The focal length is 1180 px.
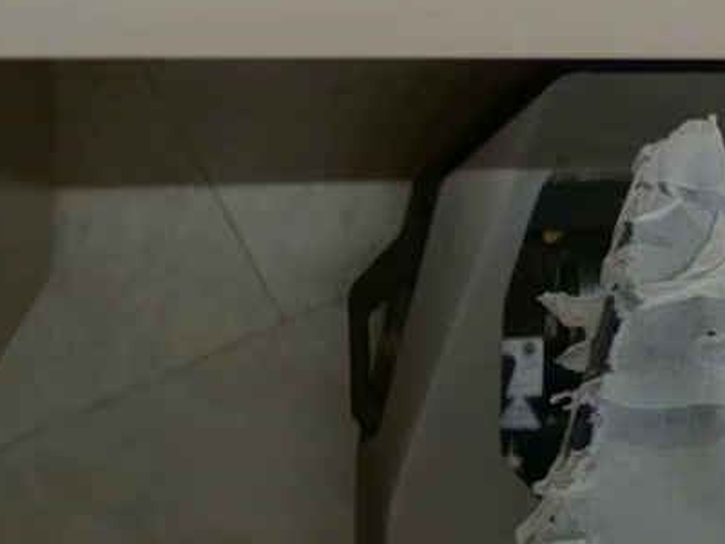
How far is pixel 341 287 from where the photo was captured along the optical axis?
1.322 m

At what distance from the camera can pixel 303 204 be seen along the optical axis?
1.284 metres

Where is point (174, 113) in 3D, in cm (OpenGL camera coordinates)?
(-18.0, 15.9, -124.9)

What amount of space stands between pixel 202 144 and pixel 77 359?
0.276 metres

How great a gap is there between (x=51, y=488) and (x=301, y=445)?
0.888 feet

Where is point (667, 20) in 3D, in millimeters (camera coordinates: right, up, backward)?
(85, 70, -320)

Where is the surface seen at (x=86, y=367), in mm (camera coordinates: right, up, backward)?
(-283, -100, -1352)

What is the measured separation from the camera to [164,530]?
1.440 m

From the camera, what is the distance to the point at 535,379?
1.132 m

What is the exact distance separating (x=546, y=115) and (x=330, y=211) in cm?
34.6

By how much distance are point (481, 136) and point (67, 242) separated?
473 millimetres

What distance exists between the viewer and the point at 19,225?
114.1cm

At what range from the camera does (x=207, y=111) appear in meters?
1.247

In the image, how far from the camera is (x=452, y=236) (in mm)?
1051

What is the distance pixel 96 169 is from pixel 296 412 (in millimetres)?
343

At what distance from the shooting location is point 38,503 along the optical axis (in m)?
1.419

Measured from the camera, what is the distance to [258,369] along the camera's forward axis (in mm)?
1361
